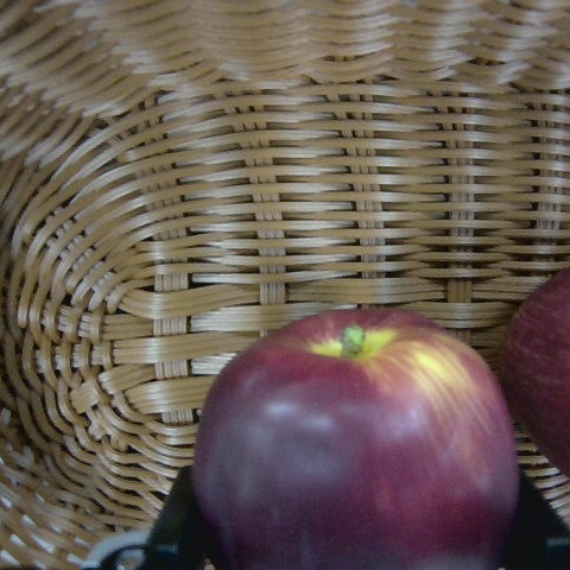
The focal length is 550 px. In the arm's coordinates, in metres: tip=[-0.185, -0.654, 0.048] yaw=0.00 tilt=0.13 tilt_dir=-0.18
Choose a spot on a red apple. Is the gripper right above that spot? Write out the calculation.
Red apple: pixel (356, 448)
Spot straight below the gripper: (324, 431)
Error right in the image: about -0.006 m, ignoring height (the point only appears right of the landing spot because of the viewpoint)
Error up in the image: about 0.028 m, ignoring height (the point only appears below the landing spot because of the viewpoint)
Image right, in the arm's axes = (cos(yaw), sin(yaw)) = (cos(0.00), sin(0.00)) = (1.000, 0.000)
Image up, in the arm's axes = (-sin(yaw), cos(yaw)) = (0.000, 1.000)
Move = error right * image right + error up * image up = -0.006 * (1.000, 0.000) + 0.028 * (0.000, 1.000) = (-0.006, 0.028) m
Target = tip + move = (-0.185, -0.654) + (-0.006, 0.028) = (-0.191, -0.626) m
Distance to move = sqrt((-0.006)^2 + 0.028^2) = 0.029 m
Lined up (within 0.02 m)? 0.029 >= 0.02, so no
